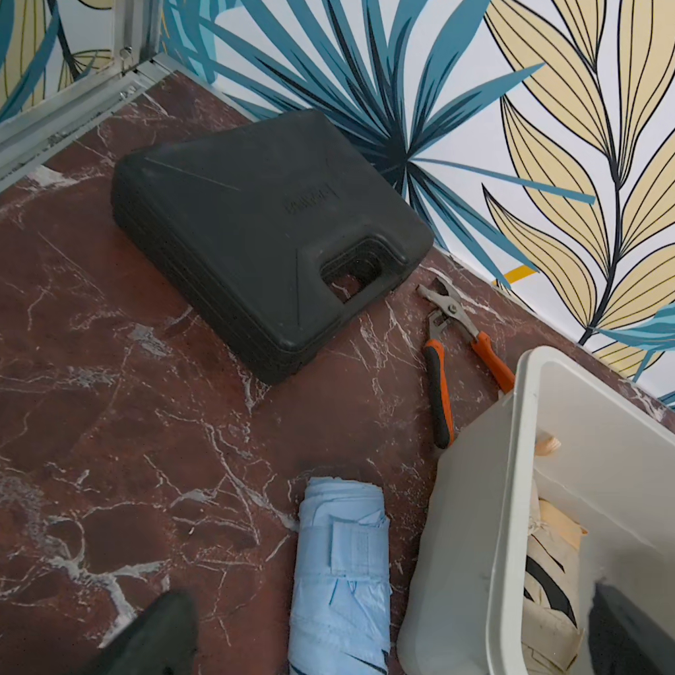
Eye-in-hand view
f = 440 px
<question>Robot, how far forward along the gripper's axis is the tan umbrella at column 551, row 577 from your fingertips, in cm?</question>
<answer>18 cm along the approach axis.</answer>
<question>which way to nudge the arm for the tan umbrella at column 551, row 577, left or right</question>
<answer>Hmm, right.</answer>
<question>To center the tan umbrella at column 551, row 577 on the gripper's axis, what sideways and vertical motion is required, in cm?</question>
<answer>Shift 13 cm to the right and 23 cm down.</answer>
